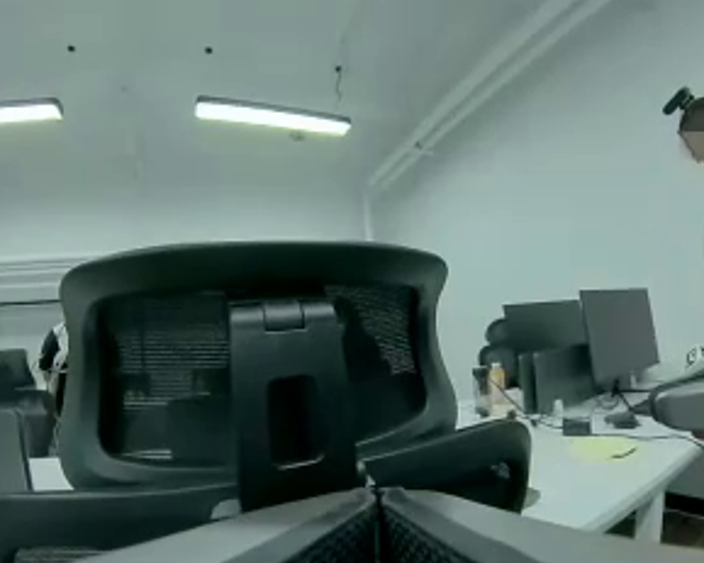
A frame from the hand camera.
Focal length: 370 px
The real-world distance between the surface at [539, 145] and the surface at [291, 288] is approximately 2.64 m.
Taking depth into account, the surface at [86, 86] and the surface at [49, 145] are 0.88 m apart.
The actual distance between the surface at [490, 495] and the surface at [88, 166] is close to 4.24 m.
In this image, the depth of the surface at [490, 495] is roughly 0.30 m.
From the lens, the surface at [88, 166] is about 3.22 m away.
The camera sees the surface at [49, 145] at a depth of 3.05 m.
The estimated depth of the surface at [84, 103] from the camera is 2.82 m.
